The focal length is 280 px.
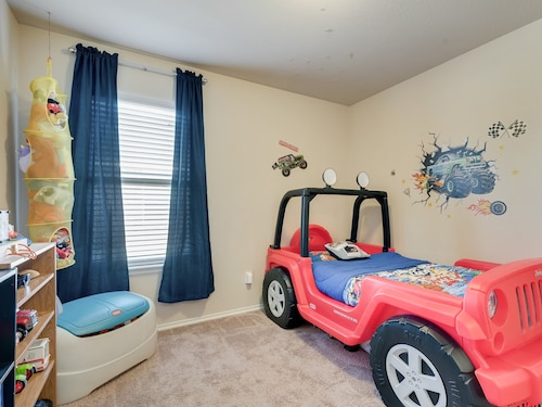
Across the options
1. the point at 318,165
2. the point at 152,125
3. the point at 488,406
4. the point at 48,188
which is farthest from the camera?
the point at 318,165

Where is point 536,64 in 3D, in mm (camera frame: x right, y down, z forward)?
(1979, -1033, 1980)

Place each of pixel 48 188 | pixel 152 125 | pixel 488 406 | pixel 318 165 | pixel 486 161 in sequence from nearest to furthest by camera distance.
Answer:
pixel 488 406 < pixel 48 188 < pixel 486 161 < pixel 152 125 < pixel 318 165

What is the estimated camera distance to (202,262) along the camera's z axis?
2.67 meters

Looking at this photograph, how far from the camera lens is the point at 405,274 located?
2037 mm

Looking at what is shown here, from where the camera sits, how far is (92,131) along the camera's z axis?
7.62 ft

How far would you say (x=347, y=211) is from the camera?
366cm

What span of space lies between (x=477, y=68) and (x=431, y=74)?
16.7 inches

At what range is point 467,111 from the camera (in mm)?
2392

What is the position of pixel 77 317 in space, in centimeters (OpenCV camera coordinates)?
(-120, 71, 179)

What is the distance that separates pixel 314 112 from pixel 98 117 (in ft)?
7.56

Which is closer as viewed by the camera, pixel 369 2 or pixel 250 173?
pixel 369 2

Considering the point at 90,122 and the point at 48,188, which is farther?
the point at 90,122

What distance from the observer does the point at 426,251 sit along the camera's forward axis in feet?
8.89

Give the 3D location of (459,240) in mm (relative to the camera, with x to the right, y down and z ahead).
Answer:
(1721, 337, 2429)

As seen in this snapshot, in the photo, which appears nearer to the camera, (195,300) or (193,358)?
(193,358)

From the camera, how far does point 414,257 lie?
2822 millimetres

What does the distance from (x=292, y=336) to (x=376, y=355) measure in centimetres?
99

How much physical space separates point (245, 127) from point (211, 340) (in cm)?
210

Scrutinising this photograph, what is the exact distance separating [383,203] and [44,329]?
289 cm

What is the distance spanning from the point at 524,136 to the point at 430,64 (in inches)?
42.6

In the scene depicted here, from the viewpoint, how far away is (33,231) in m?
1.84

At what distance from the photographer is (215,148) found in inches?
113
